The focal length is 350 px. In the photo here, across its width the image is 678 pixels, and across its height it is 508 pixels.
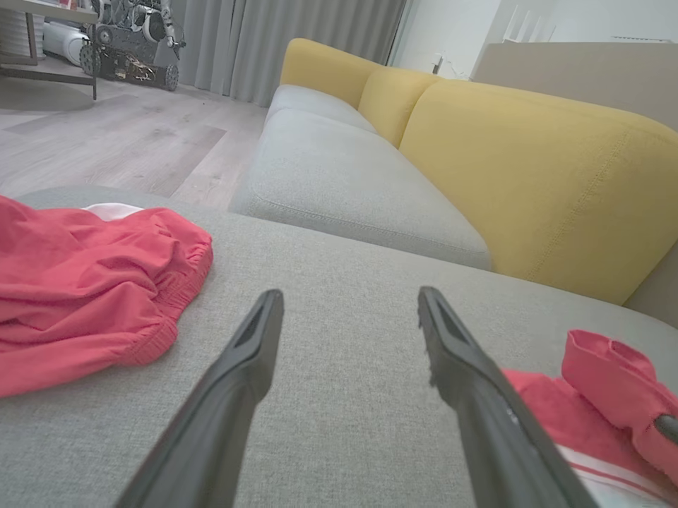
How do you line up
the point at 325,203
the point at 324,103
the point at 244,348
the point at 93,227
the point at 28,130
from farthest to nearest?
the point at 324,103 > the point at 28,130 > the point at 325,203 > the point at 93,227 > the point at 244,348

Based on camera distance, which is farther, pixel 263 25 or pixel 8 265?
pixel 263 25

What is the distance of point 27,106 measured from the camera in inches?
64.24

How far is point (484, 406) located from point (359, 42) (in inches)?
152.94

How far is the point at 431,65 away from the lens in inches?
90.19

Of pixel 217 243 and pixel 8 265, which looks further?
pixel 217 243

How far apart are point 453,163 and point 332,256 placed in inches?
32.82

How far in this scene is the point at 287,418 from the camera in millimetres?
214

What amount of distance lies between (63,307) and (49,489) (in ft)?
0.310

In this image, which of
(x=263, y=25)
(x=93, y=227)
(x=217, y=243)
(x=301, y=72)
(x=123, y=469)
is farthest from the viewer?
(x=263, y=25)

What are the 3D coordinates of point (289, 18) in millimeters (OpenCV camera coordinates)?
(-446, -2151, 3209)

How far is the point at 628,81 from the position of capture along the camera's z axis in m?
0.915

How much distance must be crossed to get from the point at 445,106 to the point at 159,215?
119.5 cm

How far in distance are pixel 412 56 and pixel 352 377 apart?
2.992 meters

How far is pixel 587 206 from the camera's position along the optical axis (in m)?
0.637

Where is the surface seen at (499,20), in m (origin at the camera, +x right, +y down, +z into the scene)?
(0.766, -1.116, 1.638)

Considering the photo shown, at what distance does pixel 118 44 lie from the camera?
103.33 inches

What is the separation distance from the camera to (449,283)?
17.10 inches

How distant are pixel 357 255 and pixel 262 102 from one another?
3514mm

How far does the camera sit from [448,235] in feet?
2.378

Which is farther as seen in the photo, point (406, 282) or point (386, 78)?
point (386, 78)

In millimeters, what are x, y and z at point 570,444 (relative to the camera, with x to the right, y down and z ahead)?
(159, 131, 222)

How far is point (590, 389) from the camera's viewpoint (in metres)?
0.223
